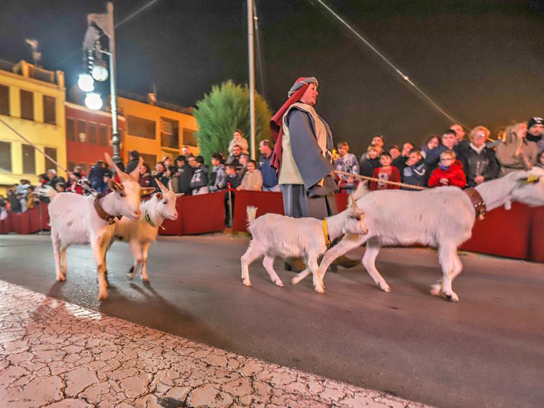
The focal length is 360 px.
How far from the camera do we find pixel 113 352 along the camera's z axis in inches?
94.3

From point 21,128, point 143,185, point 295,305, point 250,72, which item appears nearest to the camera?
point 295,305

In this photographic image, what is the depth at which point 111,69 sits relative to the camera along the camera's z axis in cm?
1096

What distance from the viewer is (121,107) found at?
3454cm

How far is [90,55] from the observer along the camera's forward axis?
1049 centimetres

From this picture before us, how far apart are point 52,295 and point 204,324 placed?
201cm

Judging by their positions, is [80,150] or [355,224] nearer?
[355,224]

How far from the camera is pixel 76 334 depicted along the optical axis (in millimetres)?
2698

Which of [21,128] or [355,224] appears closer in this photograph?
[355,224]

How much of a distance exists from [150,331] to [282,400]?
1.37 meters

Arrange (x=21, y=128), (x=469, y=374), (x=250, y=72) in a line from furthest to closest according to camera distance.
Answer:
(x=21, y=128)
(x=250, y=72)
(x=469, y=374)

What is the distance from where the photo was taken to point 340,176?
28.8 ft

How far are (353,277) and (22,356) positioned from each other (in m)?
3.84

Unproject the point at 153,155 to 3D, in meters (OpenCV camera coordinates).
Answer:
(-12.38, -5.06, 37.42)

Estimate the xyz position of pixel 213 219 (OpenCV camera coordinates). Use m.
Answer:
(-1.57, 0.41, 9.66)

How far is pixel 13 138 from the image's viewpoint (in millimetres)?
29272

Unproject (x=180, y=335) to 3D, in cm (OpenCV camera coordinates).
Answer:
(-71, 102, 277)

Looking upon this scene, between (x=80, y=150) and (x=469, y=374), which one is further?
(x=80, y=150)

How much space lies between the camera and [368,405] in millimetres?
1864

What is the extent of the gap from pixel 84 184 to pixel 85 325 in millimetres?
2158

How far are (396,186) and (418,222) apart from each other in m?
3.71

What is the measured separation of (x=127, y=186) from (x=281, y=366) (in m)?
2.46

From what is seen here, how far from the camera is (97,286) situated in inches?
171
